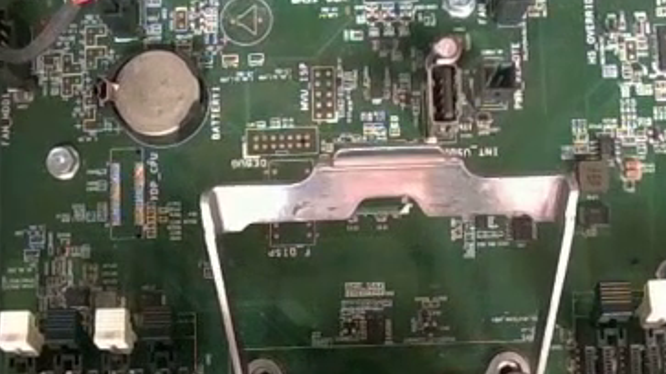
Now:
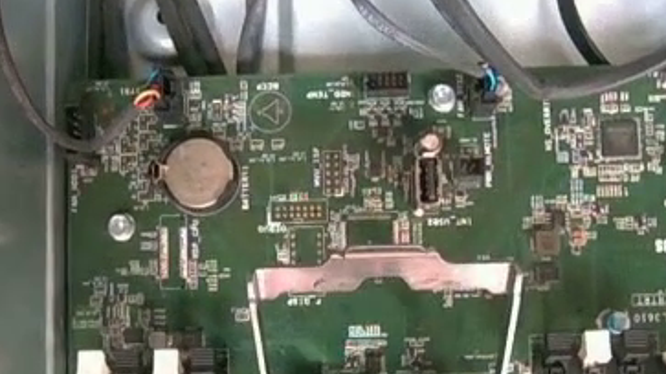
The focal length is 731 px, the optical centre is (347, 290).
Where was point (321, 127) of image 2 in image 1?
[310, 38]
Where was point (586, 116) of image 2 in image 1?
[638, 21]
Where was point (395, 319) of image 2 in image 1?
[403, 274]
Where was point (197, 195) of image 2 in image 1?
[154, 120]
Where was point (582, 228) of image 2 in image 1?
[636, 158]
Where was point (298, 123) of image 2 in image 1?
[281, 34]
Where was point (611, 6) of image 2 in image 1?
out of view
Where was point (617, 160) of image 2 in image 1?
out of view
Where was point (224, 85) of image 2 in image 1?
out of view
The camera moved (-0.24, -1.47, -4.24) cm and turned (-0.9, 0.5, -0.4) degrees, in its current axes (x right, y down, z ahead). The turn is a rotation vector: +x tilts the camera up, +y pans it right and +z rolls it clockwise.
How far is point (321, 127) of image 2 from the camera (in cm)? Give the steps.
Match in image 1: (310, 38)
Lens distortion: small
Corrected for the turn = (310, 38) rotated by (0.9, -0.5, 0.4) degrees = (305, 25)
Shift in y = 25 - 127 = -102 px
Pixels from centre = 25 - 290 = -265 px
Depth = (focal length × move down - pixels from centre × move ahead) / shift = (731 × (-1.47) - (-265) × (-4.24)) / (-102) = (-1074.57 - 1123.6) / (-102) = -2198.17 / (-102) = 21.6 cm
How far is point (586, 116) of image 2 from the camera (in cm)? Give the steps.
Match in image 1: (638, 21)
Lens distortion: small
Corrected for the turn = (638, 21) rotated by (0.9, -0.5, 0.4) degrees = (634, 11)
Shift in y = 11 - 116 = -105 px
Pixels from centre = 11 - 290 = -279 px
Depth = (focal length × move down - pixels from centre × move ahead) / shift = (731 × (-1.47) - (-279) × (-4.24)) / (-105) = (-1074.57 - 1182.96) / (-105) = -2257.53 / (-105) = 21.5 cm
